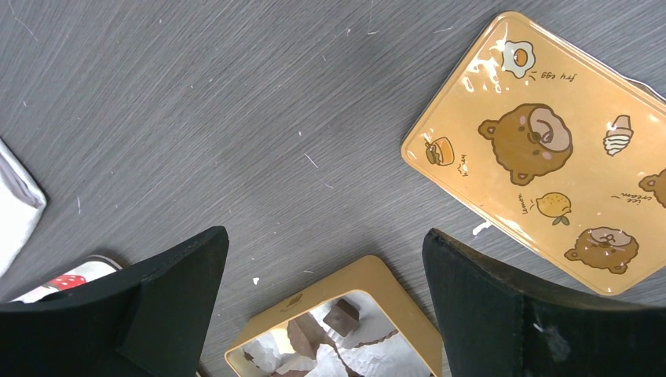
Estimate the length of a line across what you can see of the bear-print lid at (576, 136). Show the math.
Actual size: about 12.0 cm
Opposite edges: (512, 236), (618, 73)
Apparent size = sqrt((618 - 512)^2 + (236 - 73)^2) = 194 px
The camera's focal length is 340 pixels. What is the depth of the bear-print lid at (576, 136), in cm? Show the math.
Distance = focal length * actual size / apparent size = 340 * 12.0 / 194 = 21.0 cm
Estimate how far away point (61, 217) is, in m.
0.43
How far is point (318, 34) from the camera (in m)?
0.25
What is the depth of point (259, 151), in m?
0.30
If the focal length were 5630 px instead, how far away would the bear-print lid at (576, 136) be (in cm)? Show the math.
Distance = focal length * actual size / apparent size = 5630 * 12.0 / 194 = 348.2 cm
